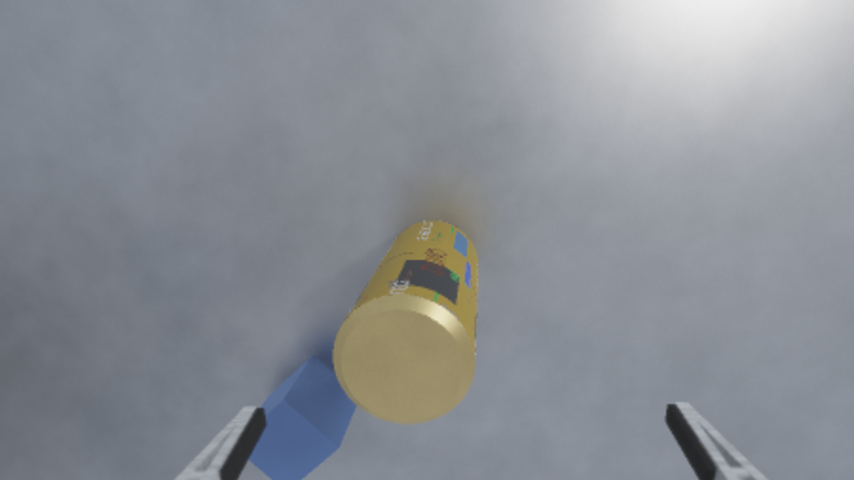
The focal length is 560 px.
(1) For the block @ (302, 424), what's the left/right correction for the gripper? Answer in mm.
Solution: Something like 86 mm to the left.
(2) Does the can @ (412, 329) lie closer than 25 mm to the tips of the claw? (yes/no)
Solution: No.
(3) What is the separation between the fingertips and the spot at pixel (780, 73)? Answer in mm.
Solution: I estimate 261 mm.
